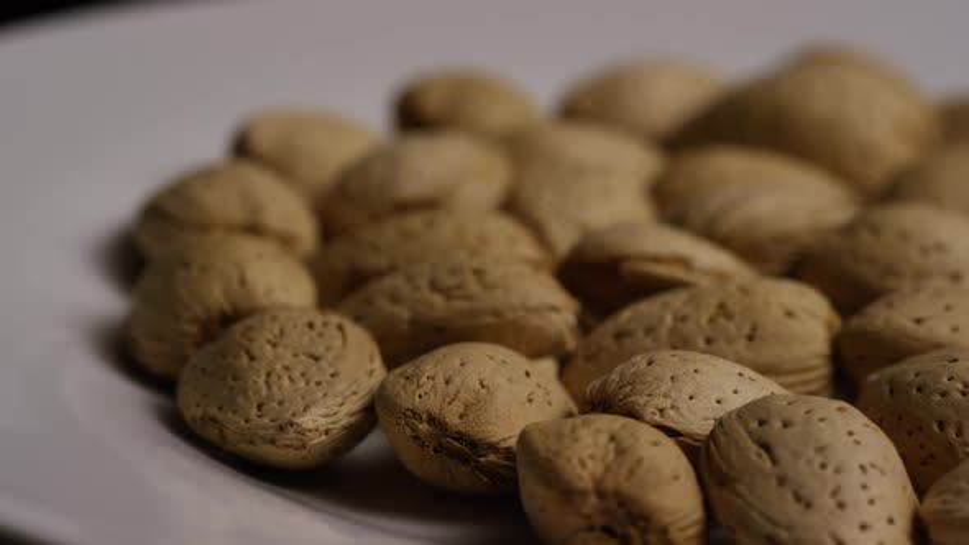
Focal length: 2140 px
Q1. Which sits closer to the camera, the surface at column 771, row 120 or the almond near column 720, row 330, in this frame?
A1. Should be the almond near column 720, row 330.

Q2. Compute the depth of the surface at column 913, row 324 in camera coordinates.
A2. I'd say 244 mm.

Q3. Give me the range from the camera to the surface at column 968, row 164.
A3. Close to 294 mm.

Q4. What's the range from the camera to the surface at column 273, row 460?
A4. The camera is 236 mm from the surface at column 273, row 460.

